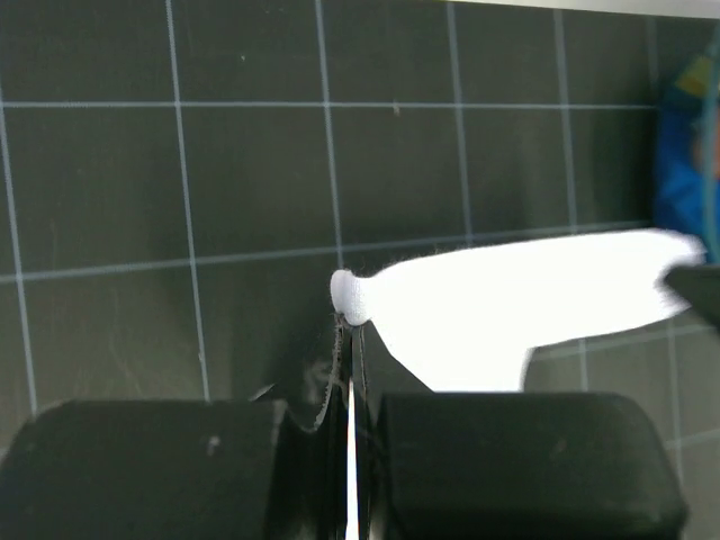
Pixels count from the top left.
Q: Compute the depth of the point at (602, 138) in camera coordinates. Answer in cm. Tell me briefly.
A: About 40 centimetres from the camera.
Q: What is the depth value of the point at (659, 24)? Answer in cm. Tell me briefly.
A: The camera is 41 centimetres from the point at (659, 24).
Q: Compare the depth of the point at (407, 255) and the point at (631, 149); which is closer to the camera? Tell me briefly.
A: That would be the point at (407, 255).
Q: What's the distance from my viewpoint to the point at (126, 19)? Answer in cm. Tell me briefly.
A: It's about 29 centimetres away.
